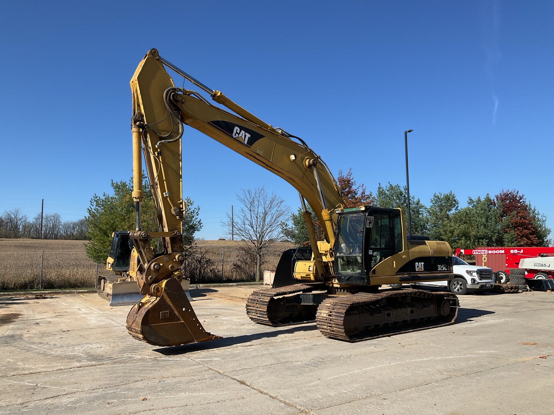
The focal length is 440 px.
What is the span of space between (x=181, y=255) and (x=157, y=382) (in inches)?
99.6

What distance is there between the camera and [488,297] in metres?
18.8

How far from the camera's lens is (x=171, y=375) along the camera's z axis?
653cm

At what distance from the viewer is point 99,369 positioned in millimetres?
6980

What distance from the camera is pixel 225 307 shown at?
14664mm

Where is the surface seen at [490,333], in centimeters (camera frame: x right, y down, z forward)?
(493, 291, 1009)

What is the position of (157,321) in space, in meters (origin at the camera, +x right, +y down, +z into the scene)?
(-2.04, 1.96, 7.49)

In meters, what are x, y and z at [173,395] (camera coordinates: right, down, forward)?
(-1.34, 2.42, 5.63)

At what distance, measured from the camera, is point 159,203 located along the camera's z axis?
8320mm

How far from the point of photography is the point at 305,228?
25797 mm

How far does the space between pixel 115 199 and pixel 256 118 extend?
15.1 meters

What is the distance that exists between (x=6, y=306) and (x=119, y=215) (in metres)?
7.60

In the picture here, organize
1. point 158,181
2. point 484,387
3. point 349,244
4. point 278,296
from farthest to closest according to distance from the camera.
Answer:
point 278,296 > point 349,244 > point 158,181 > point 484,387

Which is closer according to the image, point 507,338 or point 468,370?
point 468,370

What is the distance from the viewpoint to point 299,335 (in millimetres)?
9805

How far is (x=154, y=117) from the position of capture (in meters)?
8.34

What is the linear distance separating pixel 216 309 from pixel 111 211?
34.8 feet

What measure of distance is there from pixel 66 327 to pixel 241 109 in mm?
6988

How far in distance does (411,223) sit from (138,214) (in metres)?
26.2

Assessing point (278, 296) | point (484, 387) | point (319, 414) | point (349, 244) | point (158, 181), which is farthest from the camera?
point (278, 296)

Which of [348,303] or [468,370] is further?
[348,303]

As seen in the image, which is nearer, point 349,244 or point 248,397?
point 248,397

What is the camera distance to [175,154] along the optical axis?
28.0 feet
